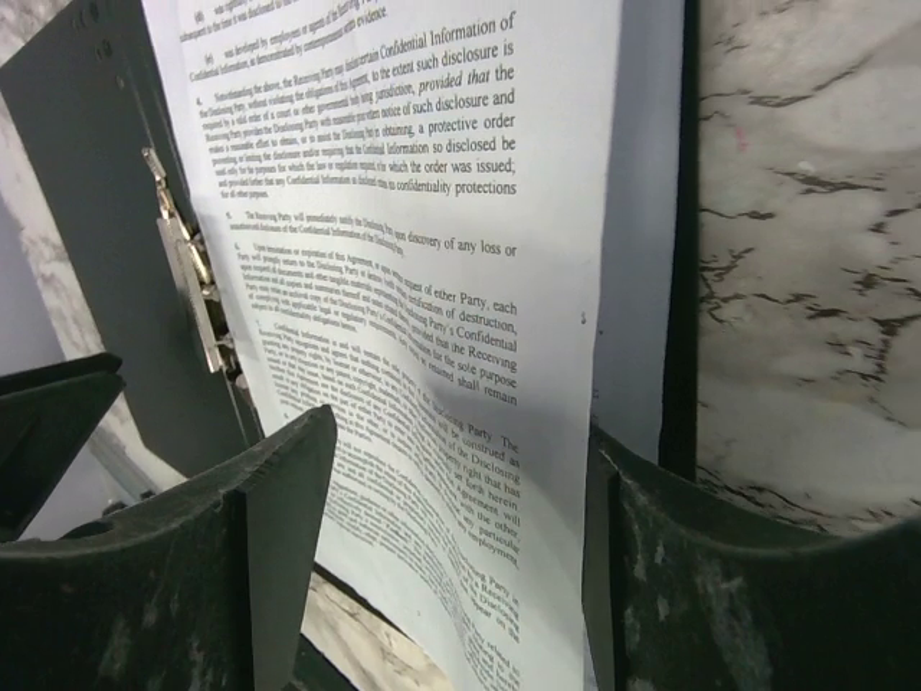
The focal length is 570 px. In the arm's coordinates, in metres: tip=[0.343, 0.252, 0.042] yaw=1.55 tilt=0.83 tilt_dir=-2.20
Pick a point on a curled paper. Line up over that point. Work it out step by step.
Curled paper: pixel (433, 216)
Spot straight below the gripper: (477, 403)
Gap right in the picture ≈ -0.020 m
Gap up in the picture ≈ 0.049 m
Picture right, in the arm's axes = (cos(yaw), sin(yaw)) = (cos(1.55), sin(1.55)) = (0.021, 1.000)
Picture up, in the arm's axes = (-sin(yaw), cos(yaw)) = (-1.000, 0.021)
Move = gap right · picture right + gap up · picture up = -0.020 · (0.021, 1.000) + 0.049 · (-1.000, 0.021) = (-0.049, -0.019) m
Goal = tip + move = (0.343, 0.252) + (-0.049, -0.019) = (0.294, 0.233) m
Length of the move = √((-0.049)² + (-0.019)²) = 0.053 m
Already lined up (within 0.02 m)? 0.053 ≥ 0.02, so no
